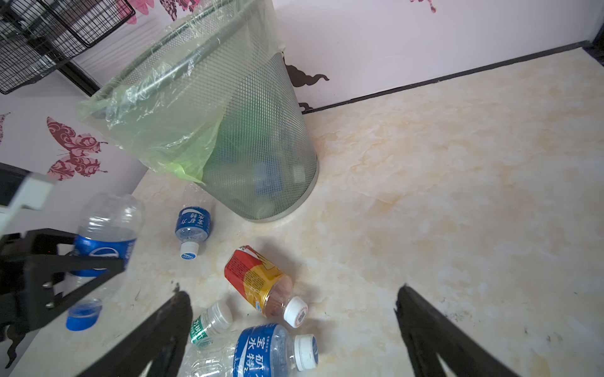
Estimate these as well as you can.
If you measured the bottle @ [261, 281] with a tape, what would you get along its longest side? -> 5.2 inches
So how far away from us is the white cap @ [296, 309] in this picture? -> 10.3 inches
